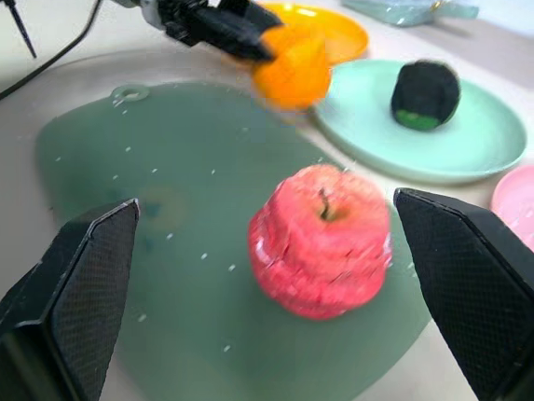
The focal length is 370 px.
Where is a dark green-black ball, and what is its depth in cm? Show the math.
Location: (425, 99)
Endpoints: (417, 129), (436, 62)
Apparent span = sqrt((436 - 417)^2 + (129 - 62)^2) = 70 px
Actual span: about 6.0 cm
Distance from the camera = focal length * actual span / apparent span = 370 * 6.0 / 70 = 31.7 cm
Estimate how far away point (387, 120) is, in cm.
35.8
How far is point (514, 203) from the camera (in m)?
0.27
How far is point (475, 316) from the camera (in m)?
0.07
